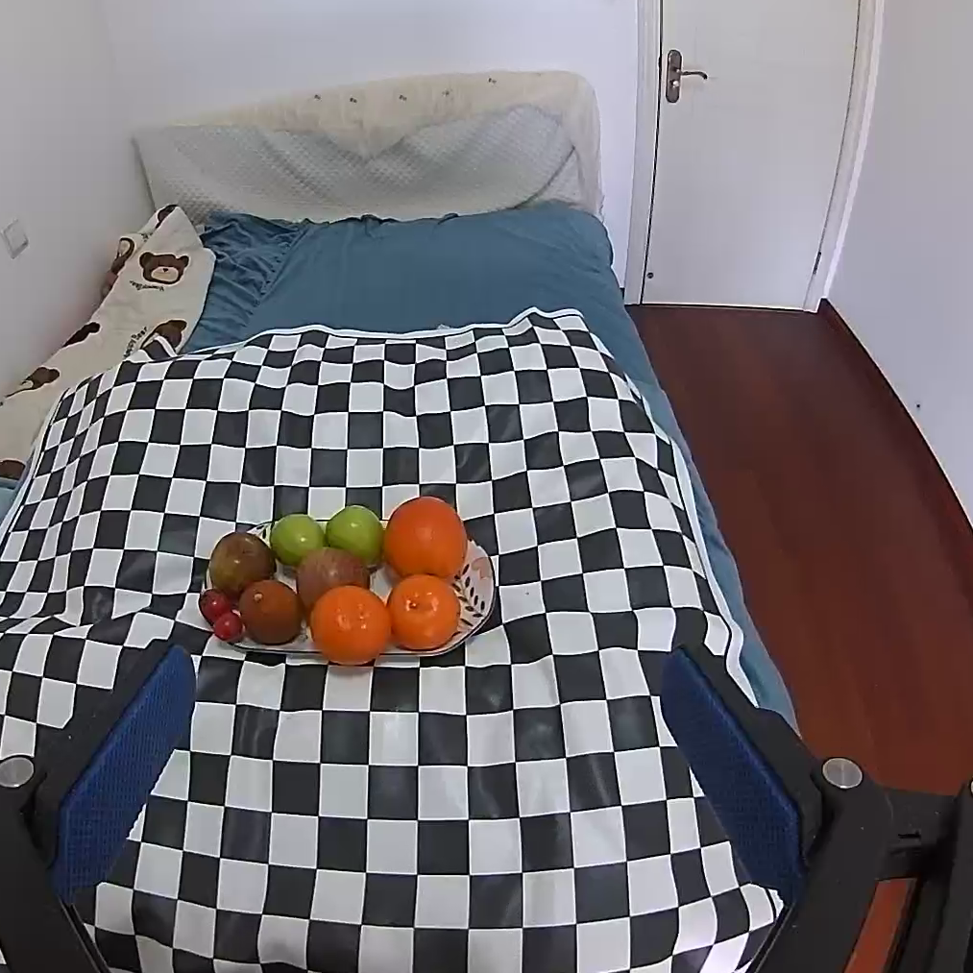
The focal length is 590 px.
Does the orange at [352, 622] span more than 1 inch in width?
Options: No | Yes
Yes
Camera directions only: what left/right, up/down and forward/back move takes the orange at [352, 622] to the plate at [474, 583]?
Options: left 4.0 inches, then up 0.6 inches, then forward 3.8 inches | right 4.0 inches, then up 0.6 inches, then forward 3.8 inches
right 4.0 inches, then up 0.6 inches, then forward 3.8 inches
